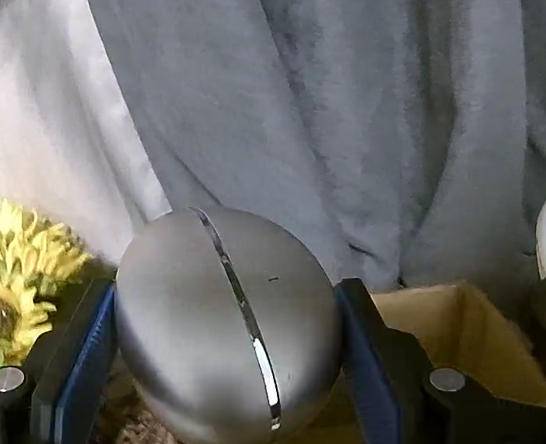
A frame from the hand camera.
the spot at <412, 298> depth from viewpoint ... 37.0 centimetres
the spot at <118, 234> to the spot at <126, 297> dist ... 29.4 centimetres
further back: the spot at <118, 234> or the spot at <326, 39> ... The spot at <118, 234>
